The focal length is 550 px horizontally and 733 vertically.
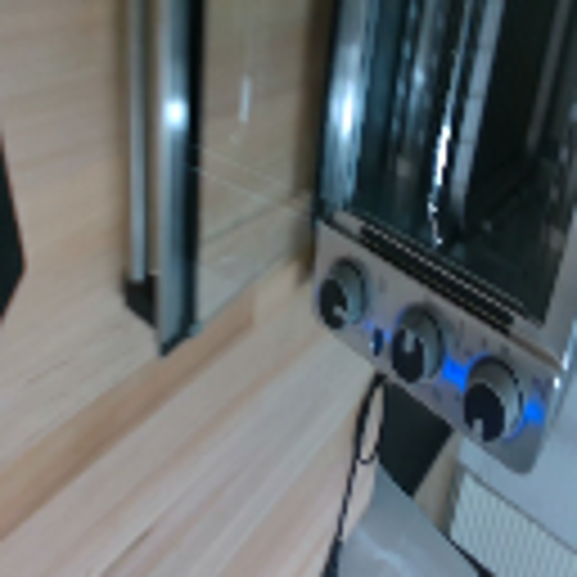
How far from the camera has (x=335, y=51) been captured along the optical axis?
41.7 cm

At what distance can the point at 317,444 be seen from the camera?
64.5 cm

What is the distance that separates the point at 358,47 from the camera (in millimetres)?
411

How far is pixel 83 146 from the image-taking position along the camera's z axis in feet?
0.939

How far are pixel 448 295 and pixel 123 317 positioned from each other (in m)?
0.226

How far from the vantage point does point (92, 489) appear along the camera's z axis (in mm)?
357

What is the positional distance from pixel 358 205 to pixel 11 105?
272 millimetres

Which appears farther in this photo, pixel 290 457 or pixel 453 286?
pixel 290 457

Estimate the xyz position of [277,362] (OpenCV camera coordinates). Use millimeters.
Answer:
(-11, 53, 514)

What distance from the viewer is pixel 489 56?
39.9 cm

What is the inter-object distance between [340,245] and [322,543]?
411mm

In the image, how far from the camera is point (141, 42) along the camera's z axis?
0.283 metres

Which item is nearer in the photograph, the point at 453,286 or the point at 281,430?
the point at 453,286

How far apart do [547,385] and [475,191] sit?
0.466ft

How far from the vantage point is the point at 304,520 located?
2.195 feet

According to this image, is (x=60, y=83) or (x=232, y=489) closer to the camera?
(x=60, y=83)

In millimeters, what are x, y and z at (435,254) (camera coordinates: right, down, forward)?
(109, -18, 417)
